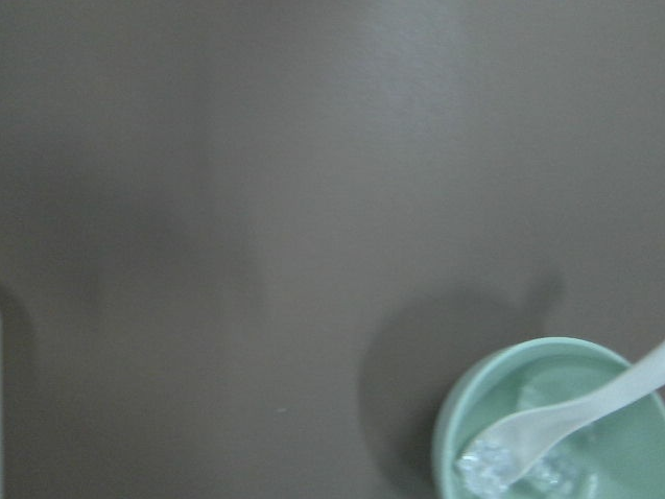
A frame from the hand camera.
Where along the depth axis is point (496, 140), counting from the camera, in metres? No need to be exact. About 0.32 metres.
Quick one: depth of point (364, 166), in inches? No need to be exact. About 12 inches.
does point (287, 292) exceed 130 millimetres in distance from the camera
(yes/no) Yes.
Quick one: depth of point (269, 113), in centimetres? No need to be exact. About 29 centimetres.
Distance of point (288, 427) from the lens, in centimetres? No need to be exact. About 27 centimetres.
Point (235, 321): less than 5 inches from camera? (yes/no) No.
